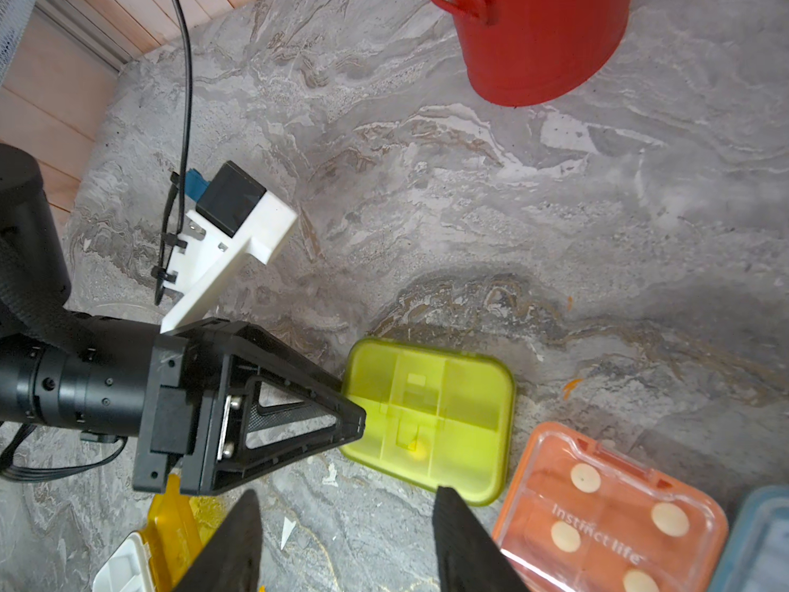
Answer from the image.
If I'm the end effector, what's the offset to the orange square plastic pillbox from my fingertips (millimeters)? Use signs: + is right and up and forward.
(+109, -61, +32)

